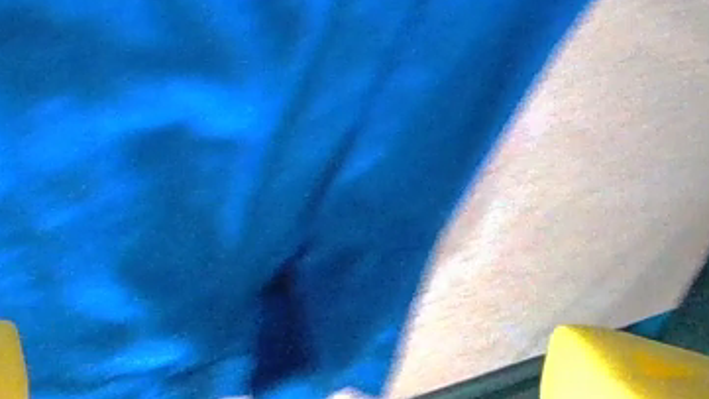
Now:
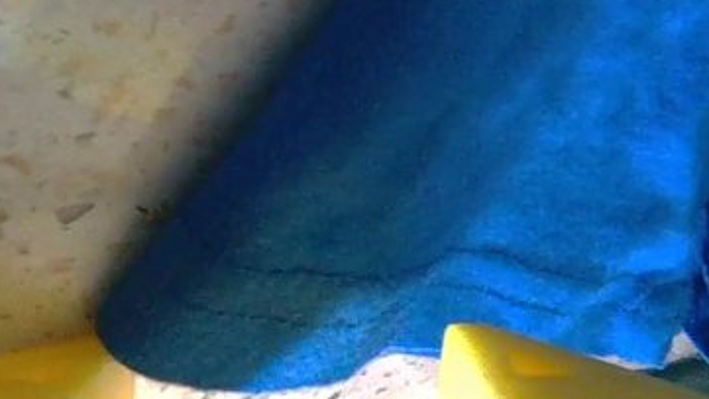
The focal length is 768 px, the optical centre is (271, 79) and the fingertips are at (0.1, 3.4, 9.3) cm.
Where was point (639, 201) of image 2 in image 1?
[95, 327]
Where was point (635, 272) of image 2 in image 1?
[140, 370]
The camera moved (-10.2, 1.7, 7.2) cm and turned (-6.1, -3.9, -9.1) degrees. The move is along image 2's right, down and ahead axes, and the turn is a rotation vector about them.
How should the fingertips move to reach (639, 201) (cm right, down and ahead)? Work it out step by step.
Same point in image 1: (95, 327)
Lens distortion: small
With the camera's turn undone = (95, 327) rotated by (6.1, 3.9, 9.1) degrees = (124, 212)
Disparity in x = 124 - 639 = -515 px
Pixels from centre = 124 - 271 = -147 px
Depth = (focal length * move right - pixels from centre * move ahead) / disparity = (768 * (-10.2) - (-147) * 7.2) / (-515) = (-7833.6 - (-1058.4)) / (-515) = -6775.2 / (-515) = 13.2 cm
Right of the camera = (x - centre x) * depth / focal length = (639 - 271) * 13.2 / 768 = 6.3 cm
Down from the camera = (y - centre y) * depth / focal length = (201 - 79) * 13.2 / 768 = 2.1 cm
From the fingertips = (right, down, depth) - fingertips = (6.3, 2.1, 13.2) - (0.1, 3.4, 9.3) = (6.2, -1.3, 3.9) cm
Is that point where the fingertips would close? no
